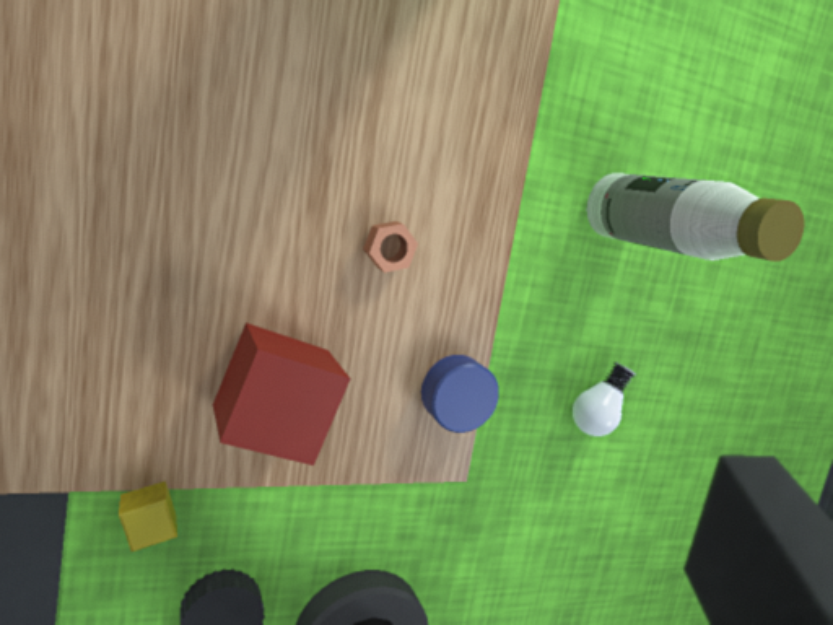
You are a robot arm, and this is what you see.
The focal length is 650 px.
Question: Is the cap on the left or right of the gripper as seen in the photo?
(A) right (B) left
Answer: B

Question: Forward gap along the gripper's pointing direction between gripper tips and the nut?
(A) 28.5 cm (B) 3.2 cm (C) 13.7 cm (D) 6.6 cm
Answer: A

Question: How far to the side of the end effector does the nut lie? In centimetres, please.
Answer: right: 0.9 cm

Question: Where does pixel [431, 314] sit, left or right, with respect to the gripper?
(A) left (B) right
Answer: B

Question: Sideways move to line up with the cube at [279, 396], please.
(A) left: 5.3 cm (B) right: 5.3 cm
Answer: A

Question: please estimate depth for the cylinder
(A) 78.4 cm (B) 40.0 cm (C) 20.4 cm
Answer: B

